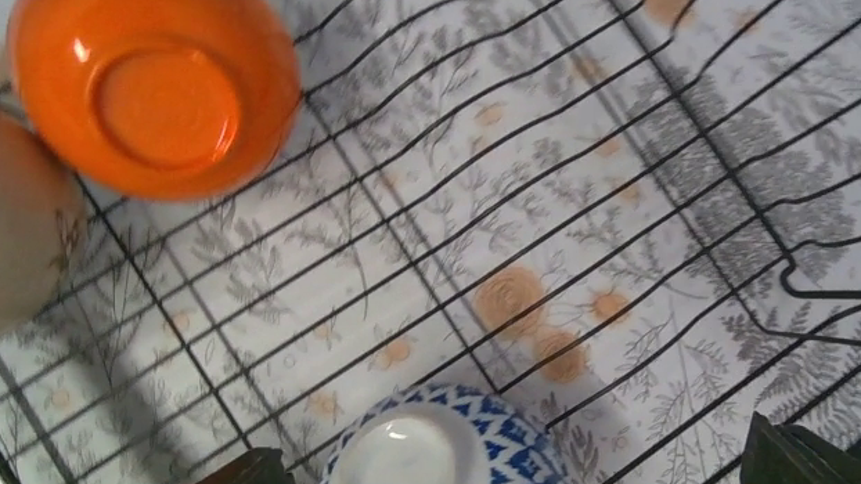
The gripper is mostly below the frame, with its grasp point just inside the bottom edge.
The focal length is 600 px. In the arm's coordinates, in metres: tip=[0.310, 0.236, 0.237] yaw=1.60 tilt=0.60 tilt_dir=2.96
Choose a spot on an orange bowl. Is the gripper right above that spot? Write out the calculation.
Orange bowl: at (152, 69)
Spot straight below the gripper: (469, 398)
Gap right in the image ≈ -0.124 m
Gap up in the image ≈ 0.127 m
Image right, in the arm's axes = (cos(yaw), sin(yaw)) = (cos(1.60), sin(1.60)) = (-0.029, 1.000)
Image up, in the arm's axes = (-sin(yaw), cos(yaw)) = (-1.000, -0.029)
Move = gap right · image right + gap up · image up = -0.124 · (-0.029, 1.000) + 0.127 · (-1.000, -0.029) = (-0.123, -0.128) m
Target = tip + move = (0.310, 0.236) + (-0.123, -0.128) = (0.187, 0.108) m
Distance to move = √((-0.123)² + (-0.128)²) = 0.178 m
Lined up (within 0.02 m)? 0.178 ≥ 0.02, so no
